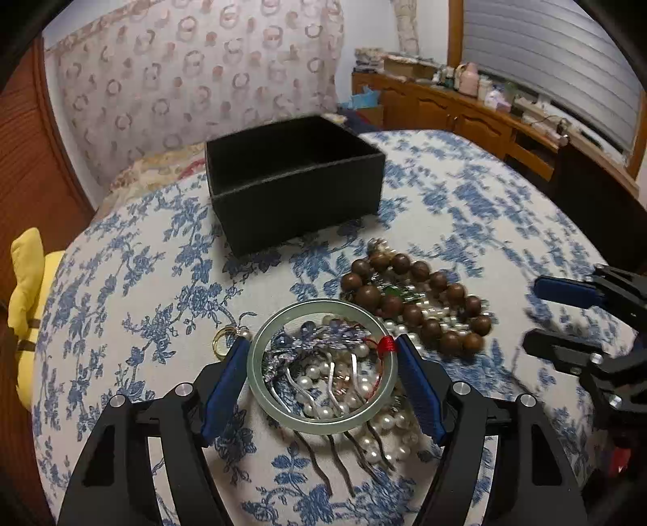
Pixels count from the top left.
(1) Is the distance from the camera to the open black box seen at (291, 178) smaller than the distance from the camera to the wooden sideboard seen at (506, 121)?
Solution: Yes
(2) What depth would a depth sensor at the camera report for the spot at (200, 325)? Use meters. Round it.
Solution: 0.15 m
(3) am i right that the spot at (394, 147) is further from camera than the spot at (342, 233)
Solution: Yes
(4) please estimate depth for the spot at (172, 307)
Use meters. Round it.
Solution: 0.16 m
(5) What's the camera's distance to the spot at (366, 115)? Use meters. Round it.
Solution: 1.56 m
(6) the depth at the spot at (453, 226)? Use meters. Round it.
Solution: 0.20 m
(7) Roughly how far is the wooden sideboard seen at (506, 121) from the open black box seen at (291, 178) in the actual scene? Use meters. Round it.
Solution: 1.34 m
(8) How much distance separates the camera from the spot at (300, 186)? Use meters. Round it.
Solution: 0.16 m
